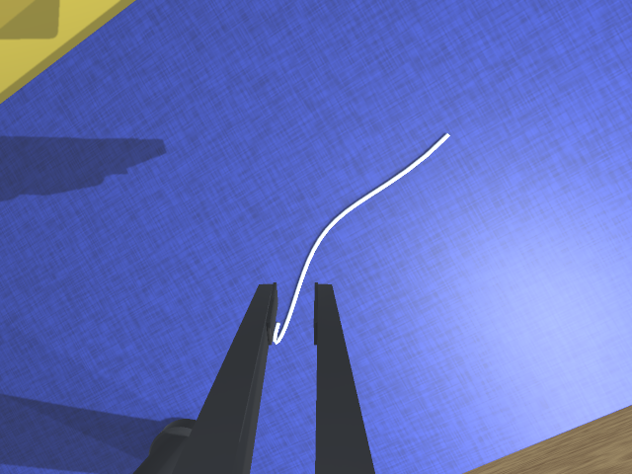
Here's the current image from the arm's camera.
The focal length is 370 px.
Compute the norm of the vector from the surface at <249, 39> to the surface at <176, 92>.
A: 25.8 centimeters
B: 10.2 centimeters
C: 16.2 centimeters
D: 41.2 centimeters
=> B
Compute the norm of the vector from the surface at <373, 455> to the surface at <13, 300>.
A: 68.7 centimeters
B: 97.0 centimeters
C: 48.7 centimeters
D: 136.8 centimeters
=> C
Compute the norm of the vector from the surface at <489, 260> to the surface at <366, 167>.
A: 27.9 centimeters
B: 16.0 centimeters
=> B
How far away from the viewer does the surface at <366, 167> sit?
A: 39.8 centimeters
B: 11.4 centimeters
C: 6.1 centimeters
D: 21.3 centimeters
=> A
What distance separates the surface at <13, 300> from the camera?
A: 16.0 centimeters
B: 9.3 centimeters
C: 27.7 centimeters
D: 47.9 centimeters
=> D
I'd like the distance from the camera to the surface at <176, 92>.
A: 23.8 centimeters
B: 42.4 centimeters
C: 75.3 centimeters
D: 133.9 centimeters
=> B
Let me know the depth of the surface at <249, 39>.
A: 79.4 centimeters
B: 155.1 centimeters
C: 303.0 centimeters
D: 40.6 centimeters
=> D
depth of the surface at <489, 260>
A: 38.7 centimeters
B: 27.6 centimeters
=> A
